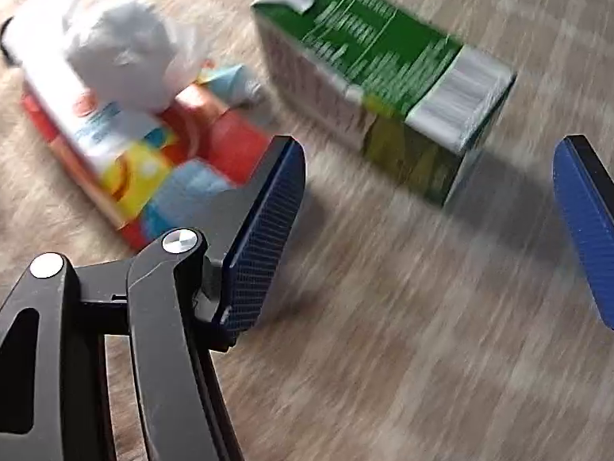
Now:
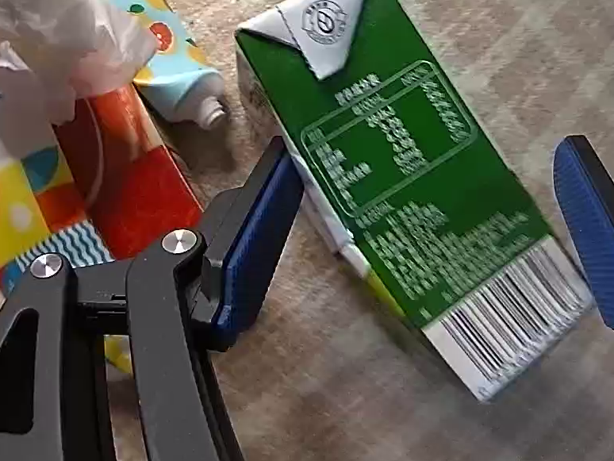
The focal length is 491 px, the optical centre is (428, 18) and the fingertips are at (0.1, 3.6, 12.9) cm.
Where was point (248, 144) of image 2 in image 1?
[283, 112]
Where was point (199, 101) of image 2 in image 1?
[244, 81]
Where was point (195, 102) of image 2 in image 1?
[241, 83]
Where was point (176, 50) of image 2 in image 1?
[219, 67]
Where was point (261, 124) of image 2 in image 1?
[283, 73]
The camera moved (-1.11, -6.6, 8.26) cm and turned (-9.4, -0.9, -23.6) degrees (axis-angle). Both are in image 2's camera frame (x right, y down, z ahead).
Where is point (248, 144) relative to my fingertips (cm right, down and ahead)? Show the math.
In image 1: (283, 112)
Lens distortion: significant, but it mostly cancels in the depth
Corrected for the turn = (283, 112) rotated by (9.4, 0.9, 23.6) degrees = (283, -31)
Parallax in y = -31 - 144 = -175 px
Pixels from centre = -31 - 18 = -49 px
Depth = (focal length · move down - pixels from centre · move ahead) / parallax = (491 · (-6.6) - (-49) · 8.26) / (-175) = (-3240.6 - (-404.74)) / (-175) = -2835.86 / (-175) = 16.2 cm
Right of the camera ≈ -6.4 cm
Down from the camera ≈ 4.5 cm
Offset = (right, down, depth) - fingertips = (-6.4, 4.5, 16.2) - (0.1, 3.6, 12.9) = (-6.5, 0.9, 3.3) cm
If I closed now, would that point be between the fingertips? no
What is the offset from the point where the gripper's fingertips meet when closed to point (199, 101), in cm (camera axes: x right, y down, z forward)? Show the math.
In image 1: (244, 81)
Lens distortion: significant, but it mostly cancels in the depth
Corrected for the turn = (244, 81) rotated by (9.4, 0.9, 23.6) degrees = (258, -75)
Parallax in y = -75 - 101 = -176 px
Pixels from centre = -75 - 18 = -93 px
Depth = (focal length · move down - pixels from centre · move ahead) / parallax = (491 · (-6.6) - (-93) · 8.26) / (-176) = (-3240.6 - (-768.18)) / (-176) = -2472.42 / (-176) = 14.0 cm
Right of the camera ≈ -7.2 cm
Down from the camera ≈ 2.6 cm
Offset = (right, down, depth) - fingertips = (-7.2, 2.6, 14.0) - (0.1, 3.6, 12.9) = (-7.3, -1.0, 1.1) cm
If I closed now, would that point be between the fingertips? no
